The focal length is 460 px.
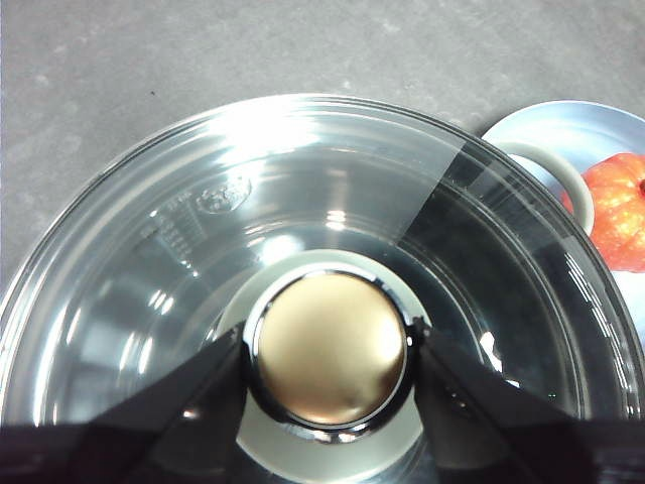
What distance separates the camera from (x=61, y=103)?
37.3 centimetres

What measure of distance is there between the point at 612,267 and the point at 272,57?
0.309 meters

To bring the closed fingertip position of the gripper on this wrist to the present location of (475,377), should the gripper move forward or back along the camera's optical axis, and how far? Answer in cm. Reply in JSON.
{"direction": "back", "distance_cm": 3.8}

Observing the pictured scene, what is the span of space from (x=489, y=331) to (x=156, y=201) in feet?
0.552

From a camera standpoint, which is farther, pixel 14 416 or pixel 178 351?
pixel 178 351

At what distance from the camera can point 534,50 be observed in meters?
0.412

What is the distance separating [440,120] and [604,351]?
12.1cm

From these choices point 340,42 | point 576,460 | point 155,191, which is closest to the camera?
point 576,460

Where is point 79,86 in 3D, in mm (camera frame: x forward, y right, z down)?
(379, -207, -129)

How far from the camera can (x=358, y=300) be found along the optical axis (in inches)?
4.57

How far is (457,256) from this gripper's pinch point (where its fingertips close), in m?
0.114

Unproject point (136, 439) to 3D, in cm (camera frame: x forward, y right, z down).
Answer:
(7.3, -3.1, 3.1)

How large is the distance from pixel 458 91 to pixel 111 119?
0.940ft

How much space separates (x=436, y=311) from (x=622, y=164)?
0.181 metres

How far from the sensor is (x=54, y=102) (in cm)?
37.4

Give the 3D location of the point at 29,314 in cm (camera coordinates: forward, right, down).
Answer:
(18.3, -11.9, 2.8)

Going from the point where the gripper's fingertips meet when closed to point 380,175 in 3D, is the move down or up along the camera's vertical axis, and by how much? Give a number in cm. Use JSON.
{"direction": "up", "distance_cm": 6.0}

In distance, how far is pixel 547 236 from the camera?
0.202m

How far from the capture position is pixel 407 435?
133 mm

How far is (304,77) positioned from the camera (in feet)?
1.275

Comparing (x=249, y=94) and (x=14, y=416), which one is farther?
(x=249, y=94)

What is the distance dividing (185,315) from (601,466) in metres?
0.206

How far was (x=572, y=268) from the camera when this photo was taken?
0.197m

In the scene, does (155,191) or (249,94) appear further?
(249,94)

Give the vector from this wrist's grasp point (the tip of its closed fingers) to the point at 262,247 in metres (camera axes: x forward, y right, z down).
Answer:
(0.112, -0.036, -0.024)

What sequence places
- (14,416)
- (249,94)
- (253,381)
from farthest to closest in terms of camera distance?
(249,94) > (14,416) > (253,381)

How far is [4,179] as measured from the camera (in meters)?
0.349
